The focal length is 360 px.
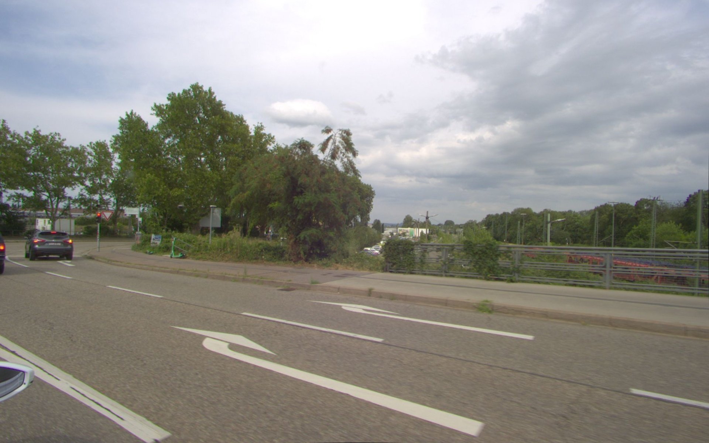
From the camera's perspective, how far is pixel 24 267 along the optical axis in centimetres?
1478

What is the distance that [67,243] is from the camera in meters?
19.9

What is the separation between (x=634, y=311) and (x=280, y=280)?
8.83m

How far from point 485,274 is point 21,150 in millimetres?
62833

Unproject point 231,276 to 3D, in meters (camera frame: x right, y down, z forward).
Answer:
(-4.25, 1.60, 12.47)

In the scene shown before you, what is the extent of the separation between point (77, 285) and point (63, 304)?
3250 millimetres

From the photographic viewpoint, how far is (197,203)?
48491 mm

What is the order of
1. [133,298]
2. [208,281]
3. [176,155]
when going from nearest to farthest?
[133,298]
[208,281]
[176,155]

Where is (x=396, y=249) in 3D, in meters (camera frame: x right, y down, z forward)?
(1.44, 0.72, 12.70)

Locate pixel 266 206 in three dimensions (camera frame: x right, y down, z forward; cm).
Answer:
(-422, -98, 1726)

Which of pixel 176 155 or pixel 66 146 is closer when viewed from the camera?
pixel 176 155

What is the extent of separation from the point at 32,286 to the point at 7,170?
48.1 metres

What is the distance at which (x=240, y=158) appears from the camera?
2072 inches

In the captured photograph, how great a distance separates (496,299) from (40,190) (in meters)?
66.3

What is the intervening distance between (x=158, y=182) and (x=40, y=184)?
83.2ft

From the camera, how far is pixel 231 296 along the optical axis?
29.3 feet

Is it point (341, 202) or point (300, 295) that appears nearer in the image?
point (300, 295)

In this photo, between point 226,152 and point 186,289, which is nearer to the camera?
point 186,289

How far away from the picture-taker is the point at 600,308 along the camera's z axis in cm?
723

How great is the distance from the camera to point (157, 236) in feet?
87.2

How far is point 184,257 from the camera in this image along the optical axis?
20.4 meters

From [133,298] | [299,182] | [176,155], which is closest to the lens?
[133,298]

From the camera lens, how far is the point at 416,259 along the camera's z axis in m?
13.4
